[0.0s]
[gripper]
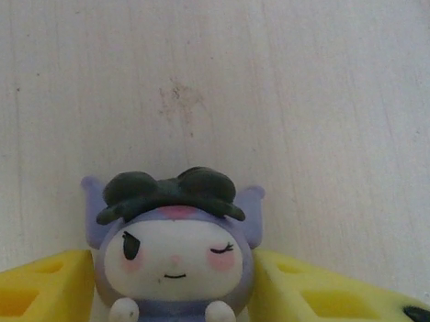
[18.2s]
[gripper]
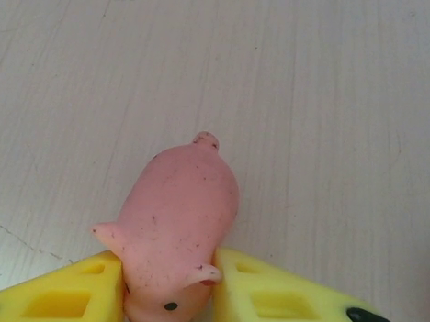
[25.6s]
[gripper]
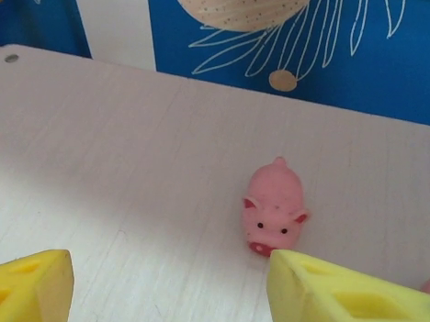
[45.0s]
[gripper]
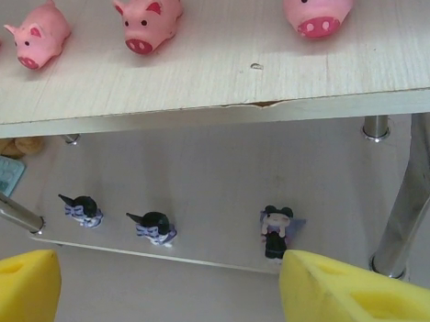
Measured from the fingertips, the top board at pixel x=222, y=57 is 126mm away.
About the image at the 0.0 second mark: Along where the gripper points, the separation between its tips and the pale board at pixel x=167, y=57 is 42mm.
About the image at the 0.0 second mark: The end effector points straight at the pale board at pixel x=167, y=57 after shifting 1mm left and 45mm up.
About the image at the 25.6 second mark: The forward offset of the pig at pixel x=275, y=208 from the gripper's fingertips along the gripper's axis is 74mm.
